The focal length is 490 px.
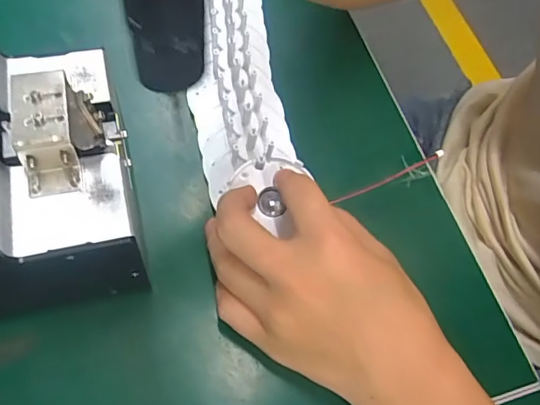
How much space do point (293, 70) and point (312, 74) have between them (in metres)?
0.016

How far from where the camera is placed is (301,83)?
42.6 cm

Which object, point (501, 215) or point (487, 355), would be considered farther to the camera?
point (501, 215)

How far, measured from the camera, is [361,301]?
23.5 cm

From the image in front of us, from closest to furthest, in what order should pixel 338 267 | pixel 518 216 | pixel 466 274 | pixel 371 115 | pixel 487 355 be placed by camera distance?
pixel 338 267
pixel 487 355
pixel 466 274
pixel 518 216
pixel 371 115

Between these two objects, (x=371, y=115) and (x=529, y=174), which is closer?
(x=529, y=174)

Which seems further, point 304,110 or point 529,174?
point 304,110

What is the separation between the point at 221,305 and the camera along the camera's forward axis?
0.276 meters

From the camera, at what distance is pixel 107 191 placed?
0.238m

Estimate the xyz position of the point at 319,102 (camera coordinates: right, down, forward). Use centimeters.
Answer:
(4.3, -8.7, 42.8)

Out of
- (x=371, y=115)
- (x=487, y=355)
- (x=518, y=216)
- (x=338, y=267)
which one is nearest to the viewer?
(x=338, y=267)

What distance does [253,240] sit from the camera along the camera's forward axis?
24.7 cm

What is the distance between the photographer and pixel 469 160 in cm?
44.1

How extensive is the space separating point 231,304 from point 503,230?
24.7 cm

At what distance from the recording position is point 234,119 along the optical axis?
0.342 metres

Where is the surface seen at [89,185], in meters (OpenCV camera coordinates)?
(-0.088, -0.008, 0.240)

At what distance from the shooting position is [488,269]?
41.1 cm

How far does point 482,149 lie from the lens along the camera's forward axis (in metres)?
0.435

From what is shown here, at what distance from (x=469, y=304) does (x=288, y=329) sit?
14.9cm

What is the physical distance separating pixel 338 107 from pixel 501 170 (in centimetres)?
14.4

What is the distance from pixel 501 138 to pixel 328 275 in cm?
26.5

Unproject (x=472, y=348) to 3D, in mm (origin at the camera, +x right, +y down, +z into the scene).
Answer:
(127, 91, 309)

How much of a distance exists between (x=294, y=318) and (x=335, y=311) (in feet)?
0.068
